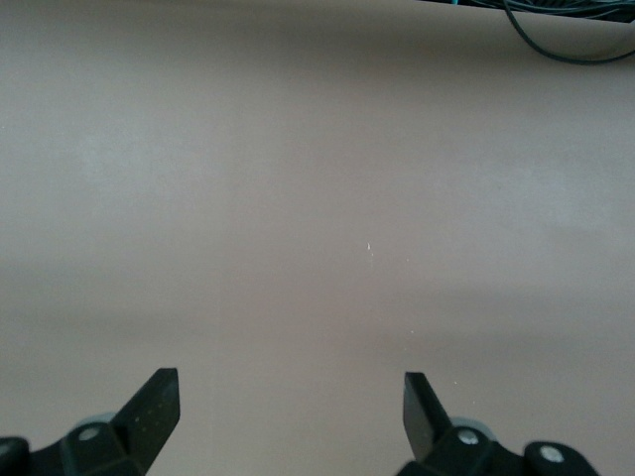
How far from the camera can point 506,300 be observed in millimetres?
558

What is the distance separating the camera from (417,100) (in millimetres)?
535

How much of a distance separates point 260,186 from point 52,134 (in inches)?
11.69

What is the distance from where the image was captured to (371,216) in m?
0.545

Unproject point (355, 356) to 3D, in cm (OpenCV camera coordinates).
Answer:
(5.2, 17.0, 55.7)

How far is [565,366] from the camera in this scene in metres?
0.566

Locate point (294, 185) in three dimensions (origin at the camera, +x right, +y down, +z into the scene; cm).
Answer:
(-3.6, -7.5, 53.9)

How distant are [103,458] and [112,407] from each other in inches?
21.81

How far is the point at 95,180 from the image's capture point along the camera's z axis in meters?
0.532

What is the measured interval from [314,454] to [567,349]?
0.406 metres

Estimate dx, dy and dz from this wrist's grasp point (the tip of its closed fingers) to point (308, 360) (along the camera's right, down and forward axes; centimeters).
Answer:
(-0.7, 11.6, 39.2)

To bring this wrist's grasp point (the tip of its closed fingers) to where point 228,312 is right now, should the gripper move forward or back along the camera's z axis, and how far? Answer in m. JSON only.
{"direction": "forward", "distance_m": 0.385}

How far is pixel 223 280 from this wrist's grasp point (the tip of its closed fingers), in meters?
0.402

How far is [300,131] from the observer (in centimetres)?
53.4

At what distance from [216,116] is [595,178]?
54.8cm

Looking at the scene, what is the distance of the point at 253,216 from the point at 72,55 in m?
0.330

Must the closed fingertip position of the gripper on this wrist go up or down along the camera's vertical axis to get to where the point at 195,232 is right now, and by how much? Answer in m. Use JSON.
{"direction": "up", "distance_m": 0.070}

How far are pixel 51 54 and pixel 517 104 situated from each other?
650 millimetres

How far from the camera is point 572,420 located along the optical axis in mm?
571

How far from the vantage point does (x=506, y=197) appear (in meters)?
0.547

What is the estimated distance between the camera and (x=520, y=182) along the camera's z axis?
1.793ft

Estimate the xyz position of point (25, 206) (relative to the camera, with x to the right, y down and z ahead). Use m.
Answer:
(-0.413, -0.046, 0.532)

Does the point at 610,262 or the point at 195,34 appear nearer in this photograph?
the point at 195,34
